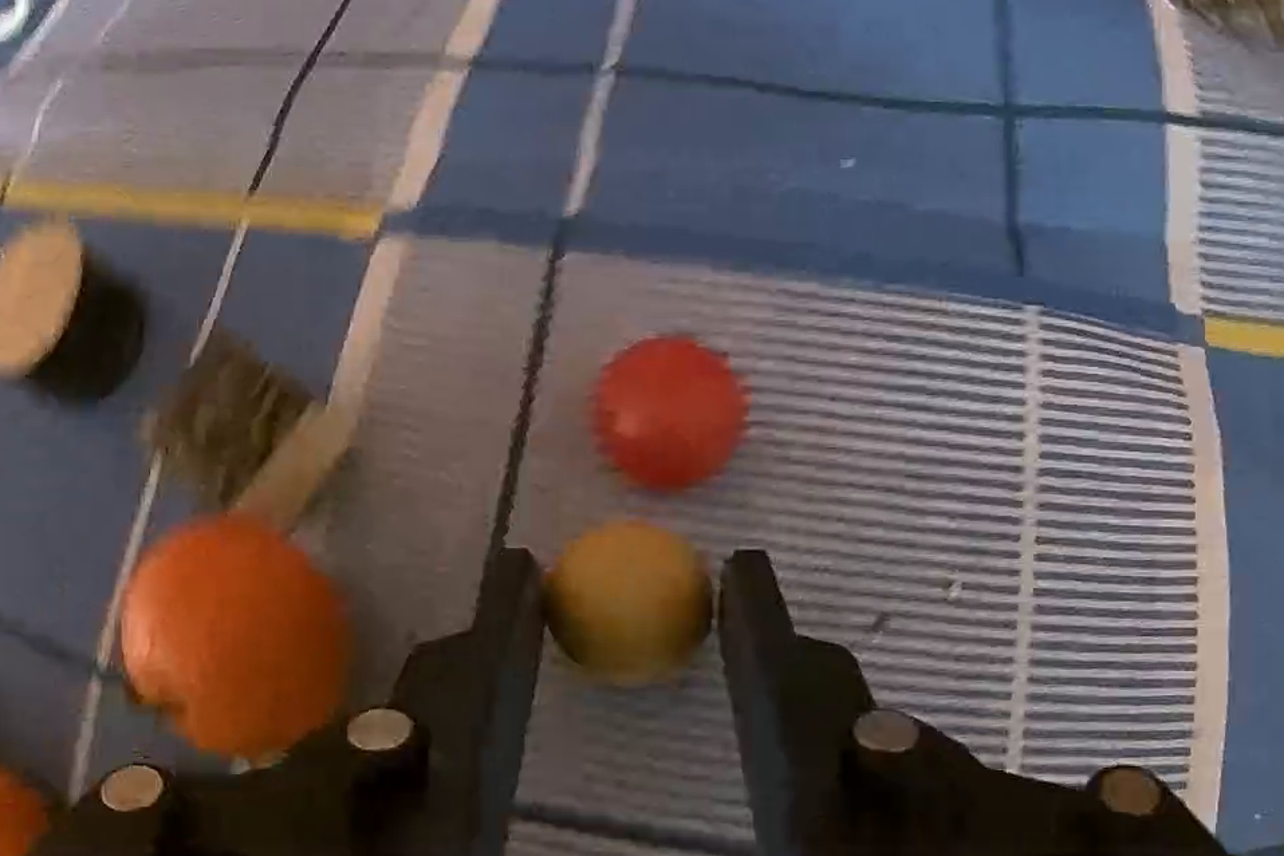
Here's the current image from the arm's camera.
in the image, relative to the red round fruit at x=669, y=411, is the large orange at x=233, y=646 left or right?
left
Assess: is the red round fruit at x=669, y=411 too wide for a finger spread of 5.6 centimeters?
nope
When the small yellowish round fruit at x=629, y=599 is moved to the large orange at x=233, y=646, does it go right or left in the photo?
left
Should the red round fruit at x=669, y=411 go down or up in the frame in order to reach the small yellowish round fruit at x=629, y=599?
down
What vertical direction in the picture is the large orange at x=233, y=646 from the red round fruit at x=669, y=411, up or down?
down
